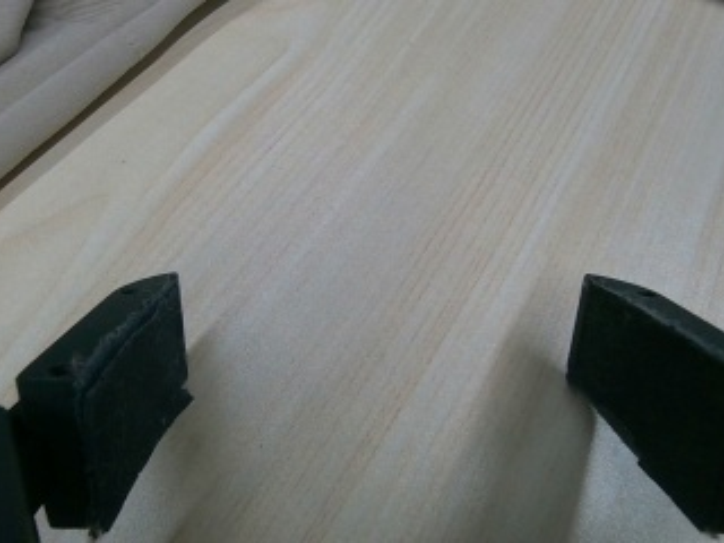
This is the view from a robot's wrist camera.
Would you say the spot at pixel column 666, row 342 is behind the spot at pixel column 202, row 245, depth-wise, from the camera's view?
A: No B: Yes

A

What's the 3D distance the spot at pixel column 202, row 245 to the spot at pixel column 383, row 415?
A: 58 millimetres B: 117 millimetres

A

Depth check: is the spot at pixel column 480, row 55 in front of the spot at pixel column 7, row 168 from the camera's point of view?
A: Yes B: No

B

Give the depth of the spot at pixel column 383, row 415 relative to the camera.
A: 101 millimetres B: 62 millimetres

A

Depth reading at the spot at pixel column 654, row 188?
A: 245 millimetres B: 132 millimetres

B

Can you tell if the spot at pixel column 345, row 53 is more than 300 millimetres away from the camera?
A: Yes B: No

B

